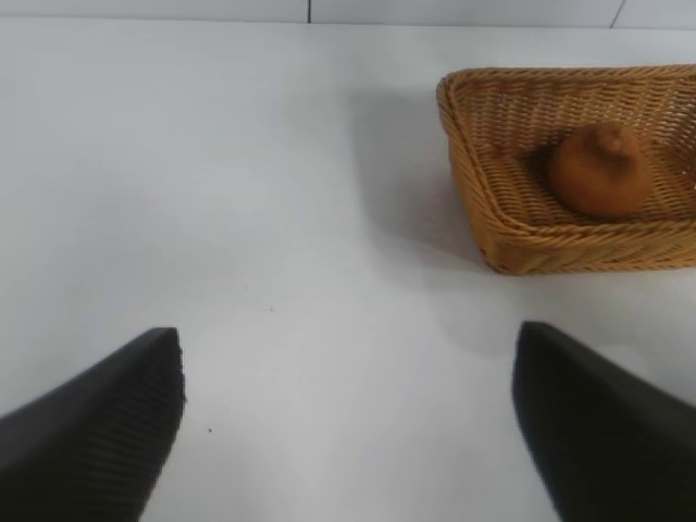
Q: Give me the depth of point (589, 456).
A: roughly 9.3 centimetres
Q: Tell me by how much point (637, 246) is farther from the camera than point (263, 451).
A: roughly 5.7 centimetres
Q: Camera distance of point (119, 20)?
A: roughly 63.6 centimetres
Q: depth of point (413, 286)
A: roughly 42.5 centimetres
